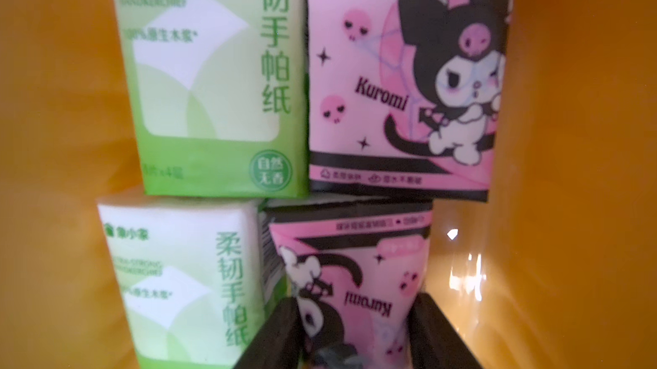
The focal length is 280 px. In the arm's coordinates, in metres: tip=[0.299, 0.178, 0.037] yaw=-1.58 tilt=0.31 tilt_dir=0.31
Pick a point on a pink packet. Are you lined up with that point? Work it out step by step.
Pink packet: pixel (351, 252)
Where the gripper would land: (350, 318)
Gap right in the image ~ 0.002 m
Gap up in the image ~ 0.030 m
Image right, in the arm's axes = (cos(yaw), sin(yaw)) = (cos(-1.58), sin(-1.58)) = (-0.009, -1.000)
Image up, in the arm's axes = (-sin(yaw), cos(yaw)) = (1.000, -0.009)
Move = gap right * image right + gap up * image up = 0.002 * (-0.009, -1.000) + 0.030 * (1.000, -0.009) = (0.030, -0.002) m
New position = tip + move = (0.299, 0.178) + (0.030, -0.002) = (0.329, 0.176) m
Length of the move = sqrt(0.030**2 + (-0.002)**2) = 0.030 m
Lined up (within 0.02 m)? 0.030 >= 0.02, so no
